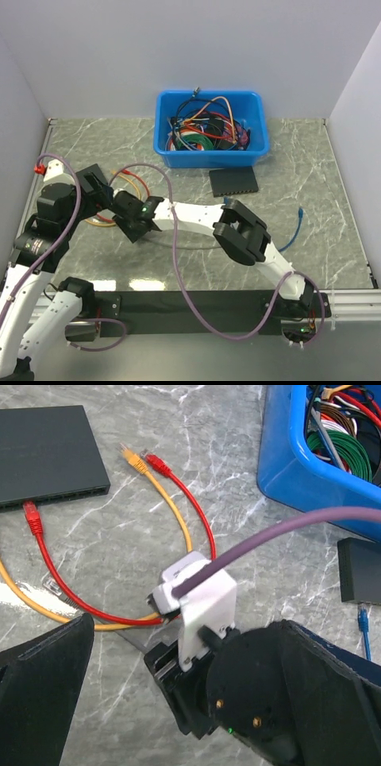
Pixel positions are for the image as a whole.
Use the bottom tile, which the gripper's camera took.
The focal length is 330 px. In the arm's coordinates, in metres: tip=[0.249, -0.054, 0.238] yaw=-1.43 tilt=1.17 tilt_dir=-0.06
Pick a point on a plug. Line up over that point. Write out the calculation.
Plug: pixel (362, 611)
Where the gripper would land: (105, 649)
Error right in the picture ≈ 0.387 m
Error up in the picture ≈ 0.069 m
Picture right, in the arm's axes = (cos(yaw), sin(yaw)) = (cos(-1.43), sin(-1.43)) = (0.140, -0.990)
Picture up, in the arm's axes = (-sin(yaw), cos(yaw)) = (0.990, 0.140)
Move = error right * picture right + error up * picture up = 0.387 * (0.140, -0.990) + 0.069 * (0.990, 0.140) = (0.122, -0.373) m
New position = tip + move = (0.249, -0.054) + (0.122, -0.373) = (0.371, -0.427) m
Length of the move = sqrt(0.122^2 + (-0.373)^2) = 0.392 m
Lined up to begin with (within 0.02 m)? 0.392 >= 0.02, so no
